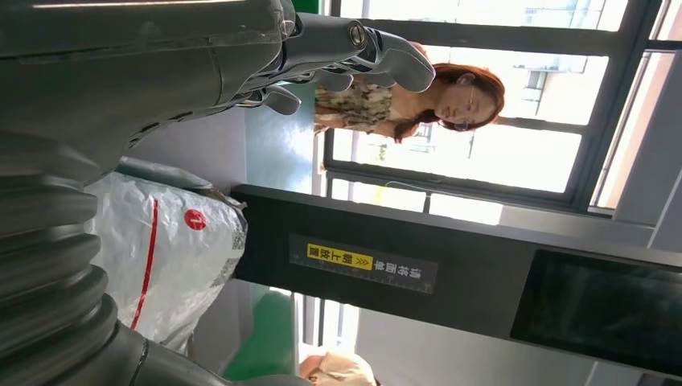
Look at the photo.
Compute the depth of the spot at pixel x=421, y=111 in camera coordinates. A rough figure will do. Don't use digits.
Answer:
one thousand nine millimetres
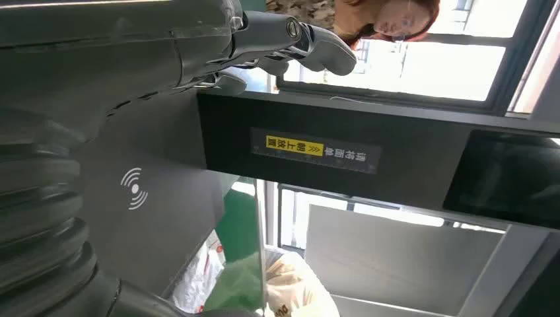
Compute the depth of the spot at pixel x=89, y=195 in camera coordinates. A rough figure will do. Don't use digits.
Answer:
two hundred sixty-six millimetres
